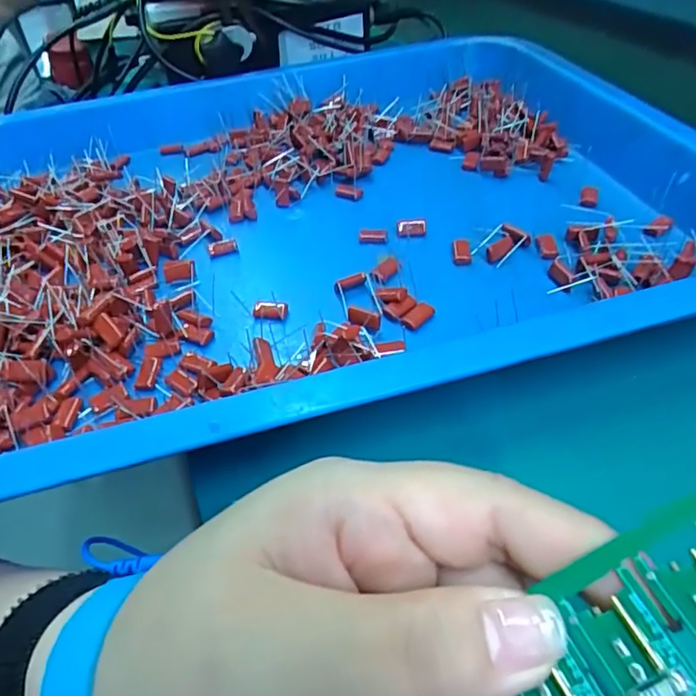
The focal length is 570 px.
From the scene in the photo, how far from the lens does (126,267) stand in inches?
11.40

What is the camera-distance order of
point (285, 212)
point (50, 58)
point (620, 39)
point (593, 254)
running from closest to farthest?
point (593, 254) → point (285, 212) → point (620, 39) → point (50, 58)

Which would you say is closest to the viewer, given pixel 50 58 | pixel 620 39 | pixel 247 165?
pixel 247 165

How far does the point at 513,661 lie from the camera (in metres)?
0.10

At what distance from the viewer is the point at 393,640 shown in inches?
4.05

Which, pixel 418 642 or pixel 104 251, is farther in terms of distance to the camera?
pixel 104 251

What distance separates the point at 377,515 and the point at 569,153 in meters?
0.32

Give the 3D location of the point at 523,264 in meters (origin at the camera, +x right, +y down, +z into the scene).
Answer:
(0.088, -0.042, 0.288)

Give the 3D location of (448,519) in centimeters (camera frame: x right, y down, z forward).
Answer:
(2.1, 3.6, 11.9)

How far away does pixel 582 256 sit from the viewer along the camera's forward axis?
0.911ft

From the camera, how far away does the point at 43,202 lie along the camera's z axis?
1.091ft

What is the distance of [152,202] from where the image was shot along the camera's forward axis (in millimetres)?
344

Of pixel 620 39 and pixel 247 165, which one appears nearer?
pixel 247 165

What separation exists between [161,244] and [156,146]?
0.15 m

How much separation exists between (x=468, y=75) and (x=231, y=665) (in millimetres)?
442

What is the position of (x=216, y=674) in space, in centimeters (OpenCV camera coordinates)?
(-2.4, 6.0, 10.5)

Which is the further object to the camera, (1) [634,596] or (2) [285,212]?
(2) [285,212]

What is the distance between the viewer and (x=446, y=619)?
106 millimetres

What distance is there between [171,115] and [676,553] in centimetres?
40.9

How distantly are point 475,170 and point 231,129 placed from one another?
0.18 m

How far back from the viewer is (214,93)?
16.29 inches

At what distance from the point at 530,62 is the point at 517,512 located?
38.4 centimetres

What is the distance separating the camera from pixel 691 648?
0.10 m
